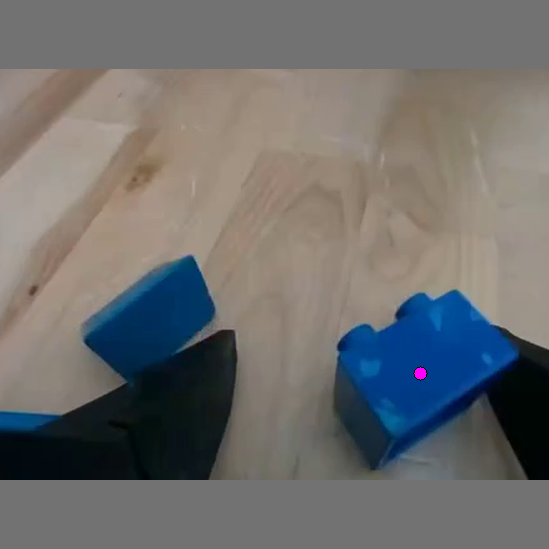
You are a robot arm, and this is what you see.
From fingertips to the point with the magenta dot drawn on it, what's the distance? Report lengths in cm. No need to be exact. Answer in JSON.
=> {"value_cm": 3}
